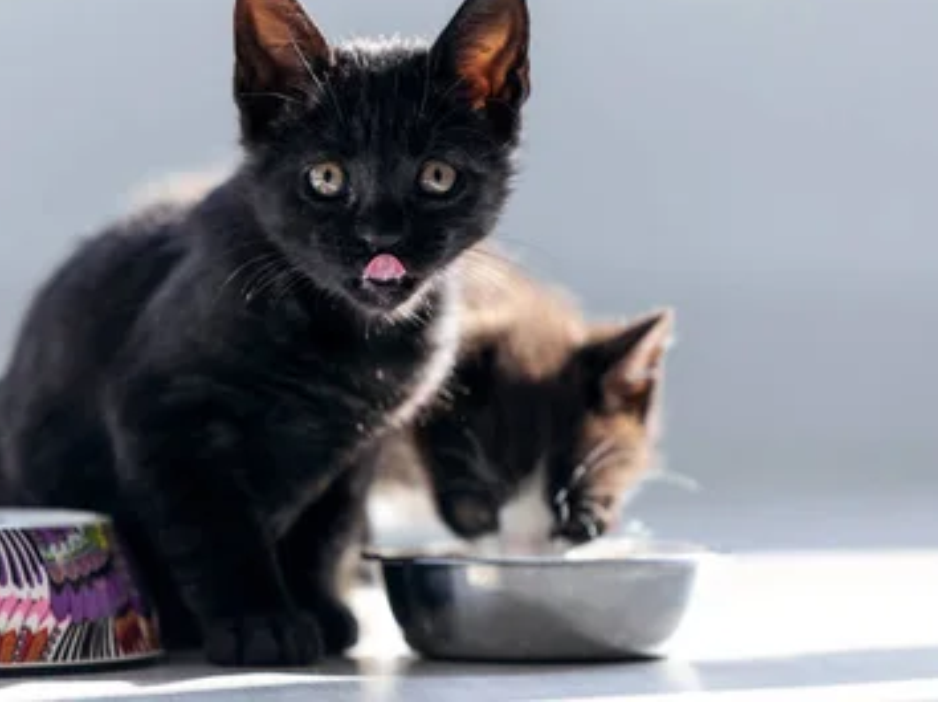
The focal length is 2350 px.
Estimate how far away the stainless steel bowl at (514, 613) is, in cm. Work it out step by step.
Endpoints: (387, 605), (692, 602)
True span ≈ 31.0 cm
Apparent span = sqrt((692 - 387)^2 + (605 - 602)^2) = 305 px
Depth = focal length * true span / apparent span = 2350 * 31.0 / 305 = 238.9 cm
